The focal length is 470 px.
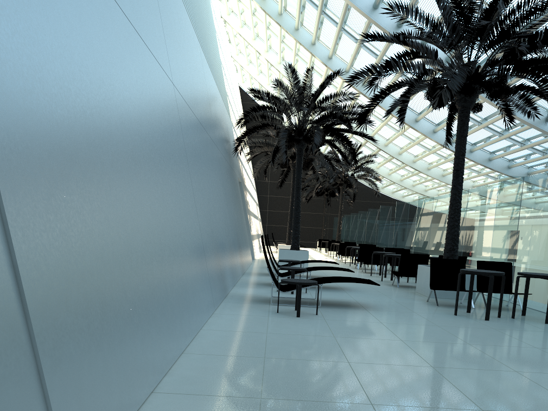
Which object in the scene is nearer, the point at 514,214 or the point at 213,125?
the point at 514,214

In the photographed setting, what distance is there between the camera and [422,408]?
10.7ft

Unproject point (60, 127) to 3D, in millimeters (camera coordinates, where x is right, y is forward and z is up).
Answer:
(-1191, 2765, 427)

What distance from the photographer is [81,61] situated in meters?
3.38

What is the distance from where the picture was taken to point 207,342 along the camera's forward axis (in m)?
4.93

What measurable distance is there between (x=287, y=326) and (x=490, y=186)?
7.84 m

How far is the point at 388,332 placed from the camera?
19.7 feet

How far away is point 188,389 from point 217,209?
21.3 ft

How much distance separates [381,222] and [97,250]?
19.5m

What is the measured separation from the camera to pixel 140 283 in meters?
3.59

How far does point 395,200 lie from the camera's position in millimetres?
41053

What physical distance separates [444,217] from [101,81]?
12.7m

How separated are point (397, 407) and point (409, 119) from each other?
20599 mm

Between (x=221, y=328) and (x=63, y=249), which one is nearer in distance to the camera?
(x=63, y=249)

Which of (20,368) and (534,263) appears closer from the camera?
(20,368)

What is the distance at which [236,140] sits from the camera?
17.3 metres

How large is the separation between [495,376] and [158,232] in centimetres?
342

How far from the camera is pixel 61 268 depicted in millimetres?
2357

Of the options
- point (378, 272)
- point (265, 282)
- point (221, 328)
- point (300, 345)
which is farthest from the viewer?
point (378, 272)

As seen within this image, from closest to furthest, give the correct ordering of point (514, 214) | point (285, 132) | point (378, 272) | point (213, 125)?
point (514, 214) → point (213, 125) → point (285, 132) → point (378, 272)

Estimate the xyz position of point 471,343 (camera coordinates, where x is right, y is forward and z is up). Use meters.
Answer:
(2.42, 5.58, -1.67)

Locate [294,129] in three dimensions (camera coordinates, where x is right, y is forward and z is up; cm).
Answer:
(69, 1646, 246)

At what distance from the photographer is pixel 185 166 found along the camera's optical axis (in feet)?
22.3
